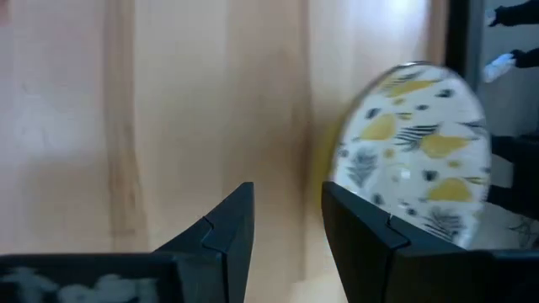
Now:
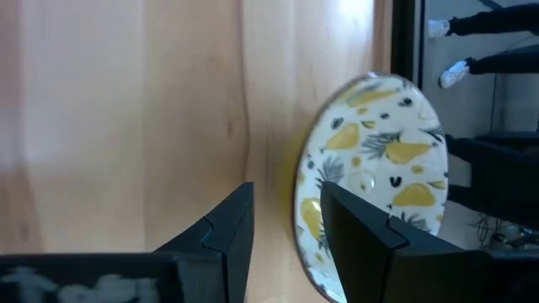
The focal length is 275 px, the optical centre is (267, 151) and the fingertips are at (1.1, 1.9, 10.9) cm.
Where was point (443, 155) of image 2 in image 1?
[483, 150]
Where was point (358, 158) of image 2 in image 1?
[392, 150]
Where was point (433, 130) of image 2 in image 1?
[473, 124]
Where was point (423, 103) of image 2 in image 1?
[464, 96]
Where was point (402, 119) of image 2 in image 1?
[440, 112]
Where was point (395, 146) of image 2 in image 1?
[431, 139]
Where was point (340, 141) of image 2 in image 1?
[374, 132]
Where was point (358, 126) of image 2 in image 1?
[393, 117]
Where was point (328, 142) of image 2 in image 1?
[362, 132]
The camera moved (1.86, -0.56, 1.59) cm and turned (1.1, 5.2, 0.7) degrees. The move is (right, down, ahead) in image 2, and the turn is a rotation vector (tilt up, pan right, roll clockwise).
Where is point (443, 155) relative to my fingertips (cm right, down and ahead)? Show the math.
In image 1: (483, 150)
Lens distortion: small
Without the rotation = (483, 150) rotated by (-1.1, -5.2, -0.7) degrees = (445, 153)
Disparity in x = 445 − 443 = 2 px, too small to triangulate
Estimated depth ≈ 16.0 cm
Right of the camera = (x − centre x) × depth ÷ focal length = (443 − 267) × 16.0 ÷ 275 = 10.2 cm
Down from the camera = (y − centre y) × depth ÷ focal length = (155 − 151) × 16.0 ÷ 275 = 0.2 cm
Offset = (right, down, depth) − fingertips = (10.2, 0.2, 16.0) − (1.1, 1.9, 10.9) = (9.1, -1.7, 5.1) cm
Would closing now pinch that exact spot? no
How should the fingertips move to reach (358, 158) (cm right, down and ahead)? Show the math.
In image 1: (392, 150)
Lens distortion: small
Without the rotation = (392, 150) rotated by (-1.1, -5.2, -0.7) degrees = (363, 154)
Disparity in x = 363 − 358 = 5 px, too small to triangulate
Estimated depth ≈ 17.8 cm
Right of the camera = (x − centre x) × depth ÷ focal length = (358 − 267) × 17.8 ÷ 275 = 5.9 cm
Down from the camera = (y − centre y) × depth ÷ focal length = (158 − 151) × 17.8 ÷ 275 = 0.5 cm
Offset = (right, down, depth) − fingertips = (5.9, 0.5, 17.8) − (1.1, 1.9, 10.9) = (4.8, -1.4, 6.9) cm
Would closing now pinch that exact spot? no
